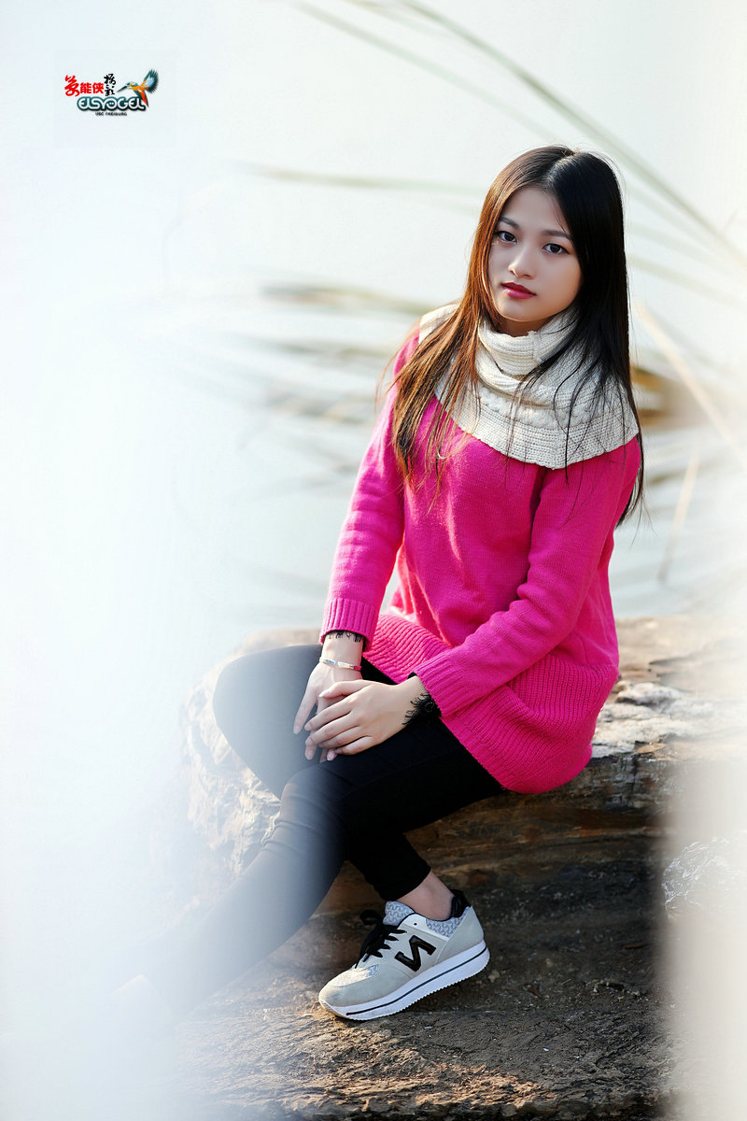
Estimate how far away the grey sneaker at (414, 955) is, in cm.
522.0
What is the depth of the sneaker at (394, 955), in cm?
522.0
